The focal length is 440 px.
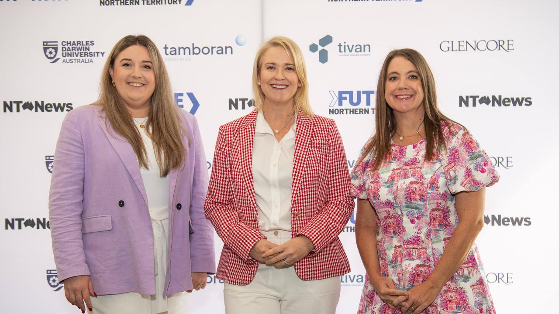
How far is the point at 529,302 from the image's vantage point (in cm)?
381

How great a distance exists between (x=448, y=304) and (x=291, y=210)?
0.80 m

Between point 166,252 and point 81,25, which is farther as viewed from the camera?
point 81,25

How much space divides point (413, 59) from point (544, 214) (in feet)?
8.44

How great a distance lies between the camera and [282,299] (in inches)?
80.7

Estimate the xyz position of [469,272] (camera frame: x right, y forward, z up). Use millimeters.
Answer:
(839, 1934, -512)

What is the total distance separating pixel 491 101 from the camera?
384 centimetres

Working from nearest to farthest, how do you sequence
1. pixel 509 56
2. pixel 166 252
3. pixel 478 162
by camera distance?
pixel 478 162 → pixel 166 252 → pixel 509 56

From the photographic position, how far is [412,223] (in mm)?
1960

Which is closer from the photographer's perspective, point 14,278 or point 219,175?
point 219,175

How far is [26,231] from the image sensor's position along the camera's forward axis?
3.96 meters

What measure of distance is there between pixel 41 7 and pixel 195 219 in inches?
113

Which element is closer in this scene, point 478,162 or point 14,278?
point 478,162

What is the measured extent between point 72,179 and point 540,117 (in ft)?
12.2

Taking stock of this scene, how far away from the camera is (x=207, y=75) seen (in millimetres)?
3900

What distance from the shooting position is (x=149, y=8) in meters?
3.91

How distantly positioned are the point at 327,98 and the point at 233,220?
6.86 ft

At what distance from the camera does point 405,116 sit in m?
2.14

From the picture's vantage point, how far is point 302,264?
2010 mm

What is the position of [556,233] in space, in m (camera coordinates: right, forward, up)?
(2.40, 3.80, -0.67)

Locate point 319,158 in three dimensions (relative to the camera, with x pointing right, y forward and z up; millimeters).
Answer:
(194, 2109, -5)

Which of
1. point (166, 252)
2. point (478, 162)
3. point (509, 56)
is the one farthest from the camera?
point (509, 56)

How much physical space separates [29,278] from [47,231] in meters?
0.44
